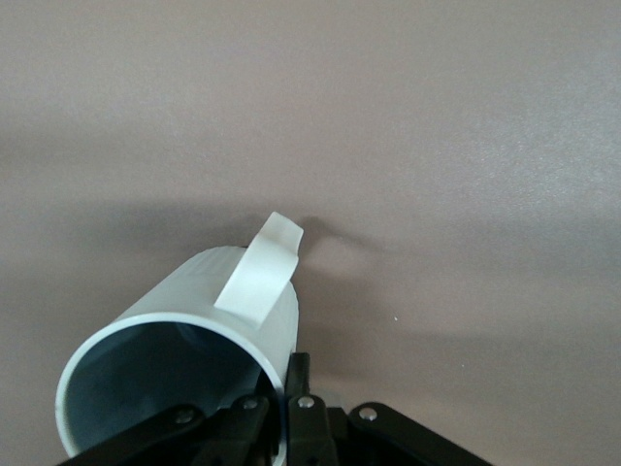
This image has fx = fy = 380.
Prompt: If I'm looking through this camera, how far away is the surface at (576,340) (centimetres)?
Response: 20

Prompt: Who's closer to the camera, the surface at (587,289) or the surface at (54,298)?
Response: surface at (587,289)

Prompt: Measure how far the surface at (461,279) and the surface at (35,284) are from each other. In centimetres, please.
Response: 27

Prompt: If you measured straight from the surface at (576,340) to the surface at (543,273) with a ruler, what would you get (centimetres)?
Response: 4

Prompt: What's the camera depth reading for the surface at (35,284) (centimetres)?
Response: 25

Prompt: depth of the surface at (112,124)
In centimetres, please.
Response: 23

